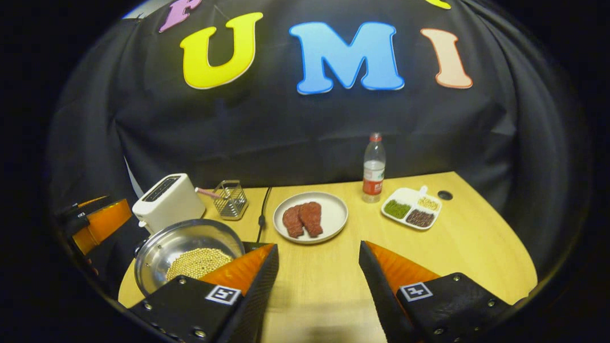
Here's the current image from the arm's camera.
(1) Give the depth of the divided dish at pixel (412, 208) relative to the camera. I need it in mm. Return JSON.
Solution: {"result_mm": 435}
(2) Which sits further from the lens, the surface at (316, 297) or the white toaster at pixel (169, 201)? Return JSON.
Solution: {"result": "white toaster at pixel (169, 201)"}
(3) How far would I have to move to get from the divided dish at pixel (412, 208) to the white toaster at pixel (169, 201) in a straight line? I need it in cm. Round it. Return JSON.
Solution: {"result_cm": 63}
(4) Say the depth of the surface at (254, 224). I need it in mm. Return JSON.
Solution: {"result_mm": 492}
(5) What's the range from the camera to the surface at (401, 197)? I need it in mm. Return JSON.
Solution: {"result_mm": 487}
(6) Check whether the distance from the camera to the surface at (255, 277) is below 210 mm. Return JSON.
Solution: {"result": true}
